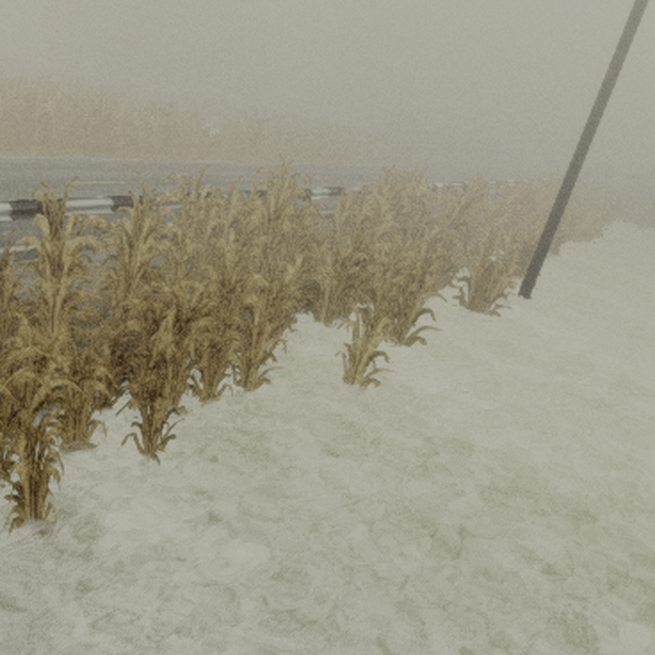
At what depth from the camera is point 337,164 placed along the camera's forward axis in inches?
1232

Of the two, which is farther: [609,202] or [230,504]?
[609,202]

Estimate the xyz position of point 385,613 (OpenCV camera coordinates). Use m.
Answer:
(0.50, 2.52, 4.89)

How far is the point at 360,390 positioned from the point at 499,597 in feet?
11.1

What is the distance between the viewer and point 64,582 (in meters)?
4.38

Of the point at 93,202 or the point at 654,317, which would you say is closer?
the point at 93,202

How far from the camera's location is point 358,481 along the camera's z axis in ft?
21.5

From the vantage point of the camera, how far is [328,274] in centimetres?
907

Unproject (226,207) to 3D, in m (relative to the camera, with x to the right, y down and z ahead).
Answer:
(-1.91, -2.23, 10.80)

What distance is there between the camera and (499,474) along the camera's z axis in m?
7.42

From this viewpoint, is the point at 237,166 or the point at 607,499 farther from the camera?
the point at 237,166

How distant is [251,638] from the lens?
4.34m

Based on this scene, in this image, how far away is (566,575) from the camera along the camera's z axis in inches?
233

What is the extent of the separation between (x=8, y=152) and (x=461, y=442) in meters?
16.6

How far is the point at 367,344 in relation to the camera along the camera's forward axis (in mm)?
7878

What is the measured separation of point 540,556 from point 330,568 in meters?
2.43

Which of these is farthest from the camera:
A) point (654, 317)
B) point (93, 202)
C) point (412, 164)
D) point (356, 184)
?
point (412, 164)

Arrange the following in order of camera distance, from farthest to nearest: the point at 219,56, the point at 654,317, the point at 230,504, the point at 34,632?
the point at 219,56
the point at 654,317
the point at 230,504
the point at 34,632

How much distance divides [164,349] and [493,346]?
25.1ft

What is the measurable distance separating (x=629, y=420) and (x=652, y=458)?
120 cm
